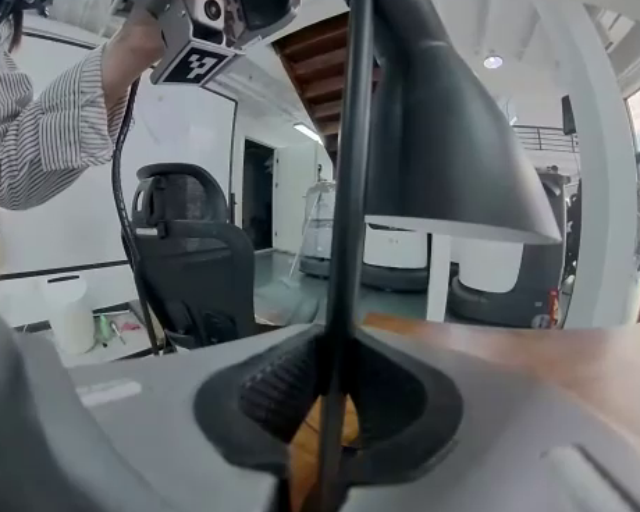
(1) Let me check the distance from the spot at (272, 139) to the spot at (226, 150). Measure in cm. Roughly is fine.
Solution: 282 cm.
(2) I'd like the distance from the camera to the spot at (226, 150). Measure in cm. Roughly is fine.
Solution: 106 cm.
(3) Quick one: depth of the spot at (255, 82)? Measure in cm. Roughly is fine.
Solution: 207 cm.
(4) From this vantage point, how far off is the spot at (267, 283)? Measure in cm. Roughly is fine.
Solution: 239 cm.
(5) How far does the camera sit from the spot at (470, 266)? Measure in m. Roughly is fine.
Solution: 1.26 m.
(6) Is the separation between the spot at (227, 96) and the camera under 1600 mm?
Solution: Yes.
